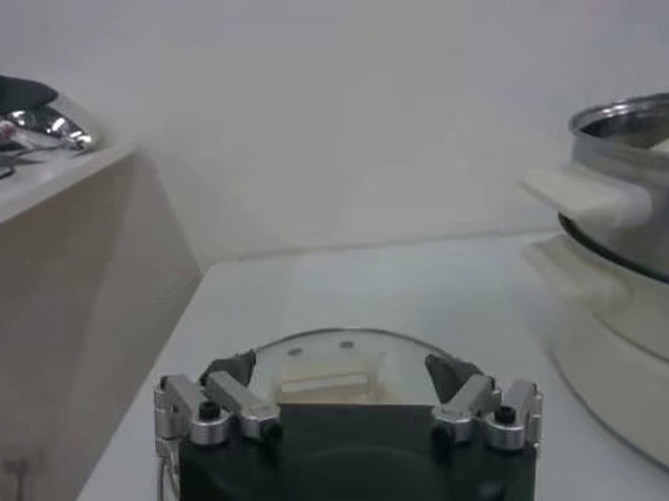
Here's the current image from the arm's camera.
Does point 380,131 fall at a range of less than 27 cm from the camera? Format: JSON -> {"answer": false}
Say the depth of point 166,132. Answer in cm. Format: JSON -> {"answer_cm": 63.3}
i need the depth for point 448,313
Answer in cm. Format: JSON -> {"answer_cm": 51.1}
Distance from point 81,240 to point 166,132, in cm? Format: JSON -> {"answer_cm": 23.4}
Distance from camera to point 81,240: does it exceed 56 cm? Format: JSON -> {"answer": true}
